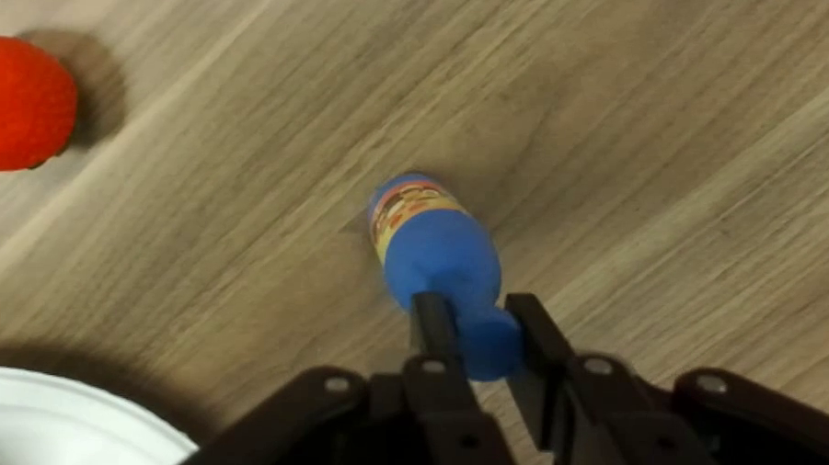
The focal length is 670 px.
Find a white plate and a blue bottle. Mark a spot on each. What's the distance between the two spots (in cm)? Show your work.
White plate: pixel (63, 447), depth ≈ 28.8 cm
Blue bottle: pixel (436, 250), depth ≈ 18.7 cm
Gap in the image plane ≈ 16.9 cm
Depth gap = 28.8 - 18.7 = 10.1 cm
Distance = √(gap in the image plane² + depth gap²) = √(16.9² + 10.1²) = 19.7 cm
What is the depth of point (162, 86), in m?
0.240
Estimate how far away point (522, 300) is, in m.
0.162
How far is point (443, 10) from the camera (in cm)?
23.0
